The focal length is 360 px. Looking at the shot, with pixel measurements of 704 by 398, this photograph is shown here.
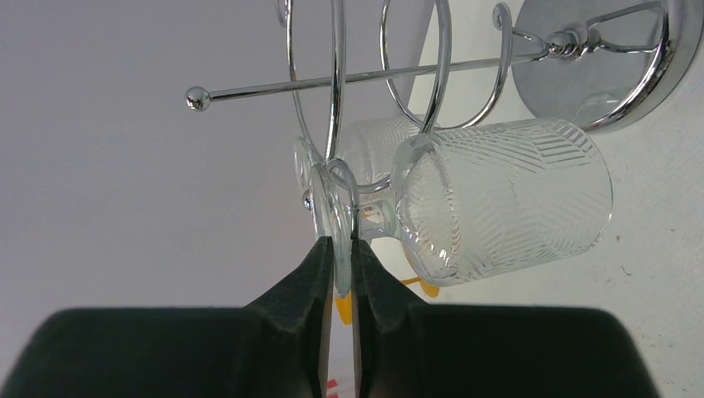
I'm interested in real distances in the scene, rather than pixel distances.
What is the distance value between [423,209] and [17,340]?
3.093 feet

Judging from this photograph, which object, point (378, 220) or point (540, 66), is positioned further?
point (540, 66)

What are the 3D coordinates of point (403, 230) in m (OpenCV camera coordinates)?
(0.023, 0.013, 0.149)

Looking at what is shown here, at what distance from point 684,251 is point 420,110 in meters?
0.38

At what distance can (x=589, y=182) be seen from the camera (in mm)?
144

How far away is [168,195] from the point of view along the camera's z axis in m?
0.58

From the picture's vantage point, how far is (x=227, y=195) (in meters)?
0.63

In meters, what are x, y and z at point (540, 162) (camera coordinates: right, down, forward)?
(0.077, -0.015, 0.144)

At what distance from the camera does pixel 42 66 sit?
39.8cm

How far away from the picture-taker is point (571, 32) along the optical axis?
0.921 ft

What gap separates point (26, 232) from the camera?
1.786 feet

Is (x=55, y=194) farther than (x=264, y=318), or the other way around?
(x=55, y=194)

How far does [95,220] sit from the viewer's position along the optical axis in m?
0.57

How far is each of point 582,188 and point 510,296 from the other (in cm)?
34.2

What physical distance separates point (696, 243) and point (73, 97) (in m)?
0.62

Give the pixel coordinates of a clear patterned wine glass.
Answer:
(506, 196)

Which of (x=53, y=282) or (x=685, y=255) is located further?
(x=53, y=282)

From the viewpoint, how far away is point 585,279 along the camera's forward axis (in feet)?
1.10
